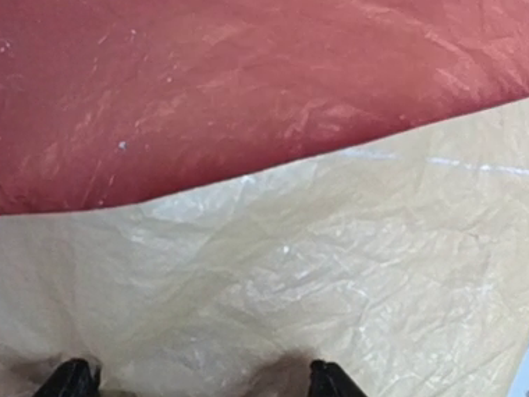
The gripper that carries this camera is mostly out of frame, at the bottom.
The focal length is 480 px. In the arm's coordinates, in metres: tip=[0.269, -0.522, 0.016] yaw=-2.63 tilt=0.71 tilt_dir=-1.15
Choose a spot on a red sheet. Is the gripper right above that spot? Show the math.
Red sheet: pixel (110, 11)
Where the gripper would land: (199, 385)
Error right in the picture ≈ -0.022 m
Error up in the picture ≈ 0.093 m
Picture right, in the arm's axes = (cos(yaw), sin(yaw)) = (cos(-2.63), sin(-2.63)) = (-0.872, -0.490)
Picture up, in the arm's axes = (-sin(yaw), cos(yaw)) = (0.490, -0.872)
Move = error right × picture right + error up × picture up = -0.022 × (-0.872, -0.490) + 0.093 × (0.490, -0.872) = (0.065, -0.070) m
Target = tip + move = (0.269, -0.522) + (0.065, -0.070) = (0.334, -0.592) m
Length of the move = √(0.065² + (-0.070)²) = 0.096 m
Lined up (within 0.02 m)? 0.096 ≥ 0.02, so no
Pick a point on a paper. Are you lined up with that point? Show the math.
Paper: pixel (394, 257)
Where the gripper would land: (199, 385)
Error right in the picture ≈ 0.048 m
Error up in the picture ≈ 0.027 m
Picture right, in the arm's axes = (cos(yaw), sin(yaw)) = (cos(-2.63), sin(-2.63)) = (-0.872, -0.490)
Picture up, in the arm's axes = (-sin(yaw), cos(yaw)) = (0.490, -0.872)
Move = error right × picture right + error up × picture up = 0.048 × (-0.872, -0.490) + 0.027 × (0.490, -0.872) = (-0.029, -0.047) m
Target = tip + move = (0.269, -0.522) + (-0.029, -0.047) = (0.240, -0.569) m
Length of the move = √((-0.029)² + (-0.047)²) = 0.055 m
Lined up (within 0.02 m)? 0.055 ≥ 0.02, so no
